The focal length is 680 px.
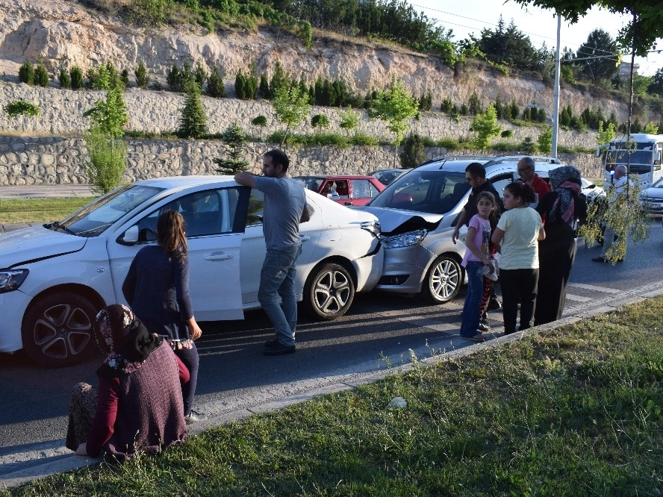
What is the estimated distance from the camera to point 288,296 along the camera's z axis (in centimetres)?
679

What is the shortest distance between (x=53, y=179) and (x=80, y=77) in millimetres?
8955

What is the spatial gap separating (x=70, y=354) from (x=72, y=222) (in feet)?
4.99

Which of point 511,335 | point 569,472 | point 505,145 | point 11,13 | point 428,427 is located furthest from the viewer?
point 505,145

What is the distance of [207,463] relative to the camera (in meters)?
3.92

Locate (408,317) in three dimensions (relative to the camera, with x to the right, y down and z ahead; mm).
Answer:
(958, 856, 8461)

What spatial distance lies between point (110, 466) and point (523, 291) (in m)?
4.46

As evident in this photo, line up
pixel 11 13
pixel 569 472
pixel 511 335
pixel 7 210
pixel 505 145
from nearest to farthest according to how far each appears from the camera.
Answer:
pixel 569 472
pixel 511 335
pixel 7 210
pixel 11 13
pixel 505 145

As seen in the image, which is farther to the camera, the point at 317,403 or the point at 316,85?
the point at 316,85

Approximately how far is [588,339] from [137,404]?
4379 millimetres

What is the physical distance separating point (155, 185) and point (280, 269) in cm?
173

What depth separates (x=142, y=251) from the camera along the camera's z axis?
467 centimetres

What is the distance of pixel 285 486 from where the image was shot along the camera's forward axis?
11.9ft

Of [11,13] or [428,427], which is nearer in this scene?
[428,427]

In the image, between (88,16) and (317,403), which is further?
(88,16)

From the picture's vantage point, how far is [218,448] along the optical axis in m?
4.09

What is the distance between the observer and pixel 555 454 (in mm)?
3955

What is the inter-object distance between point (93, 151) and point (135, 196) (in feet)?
41.2

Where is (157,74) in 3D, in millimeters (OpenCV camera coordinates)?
(-11760, -11812, 46219)

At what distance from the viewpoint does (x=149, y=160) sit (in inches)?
1305

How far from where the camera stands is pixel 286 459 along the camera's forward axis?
3.97m

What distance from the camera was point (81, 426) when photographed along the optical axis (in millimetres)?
4039

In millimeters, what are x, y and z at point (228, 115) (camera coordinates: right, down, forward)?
(-6603, -8511, 43562)
